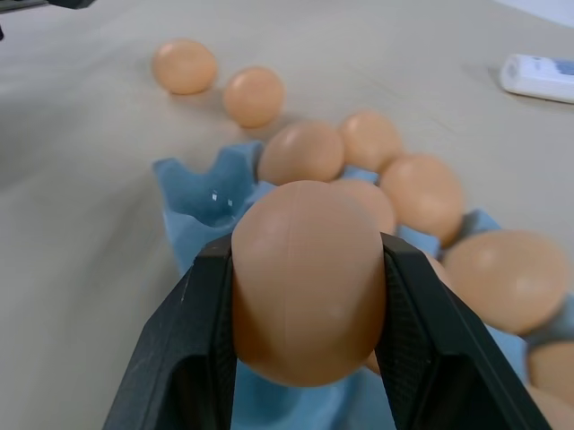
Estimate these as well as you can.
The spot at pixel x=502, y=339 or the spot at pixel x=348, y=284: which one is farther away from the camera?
The spot at pixel x=502, y=339.
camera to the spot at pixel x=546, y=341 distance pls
5.0 inches.
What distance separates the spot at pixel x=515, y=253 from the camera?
5.2 inches.
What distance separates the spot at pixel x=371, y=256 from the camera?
3.0 inches.
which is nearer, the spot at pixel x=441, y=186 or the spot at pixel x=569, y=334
The spot at pixel x=569, y=334.
